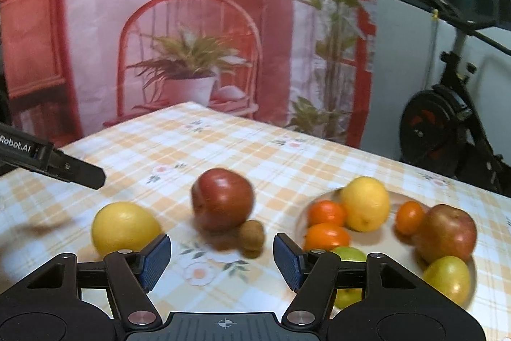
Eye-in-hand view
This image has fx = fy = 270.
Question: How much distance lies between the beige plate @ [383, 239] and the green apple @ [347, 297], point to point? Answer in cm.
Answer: 12.3 cm.

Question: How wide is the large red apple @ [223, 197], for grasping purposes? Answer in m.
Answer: 0.060 m.

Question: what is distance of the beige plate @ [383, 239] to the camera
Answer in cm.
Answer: 23.5 cm.

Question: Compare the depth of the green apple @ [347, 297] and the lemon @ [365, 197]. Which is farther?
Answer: The lemon.

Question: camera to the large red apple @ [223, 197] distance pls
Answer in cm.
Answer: 23.5 cm.

